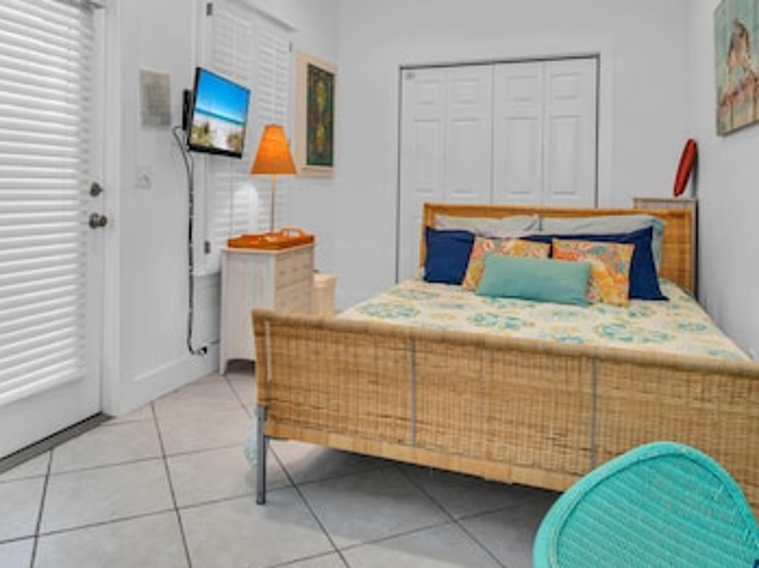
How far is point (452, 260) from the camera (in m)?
3.53
